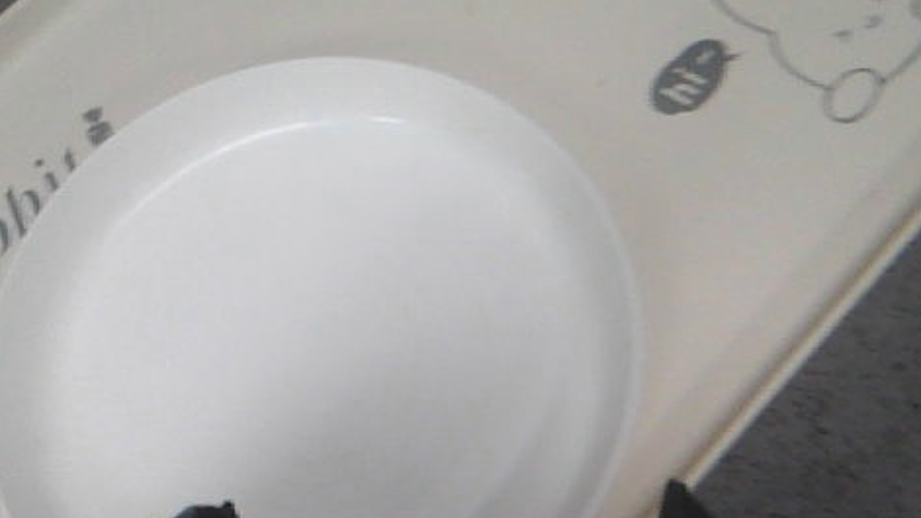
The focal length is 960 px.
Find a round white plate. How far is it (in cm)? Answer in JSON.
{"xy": [327, 302], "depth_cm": 29.1}
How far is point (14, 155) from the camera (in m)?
0.313
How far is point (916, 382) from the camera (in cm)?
27.9
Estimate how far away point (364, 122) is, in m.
0.310
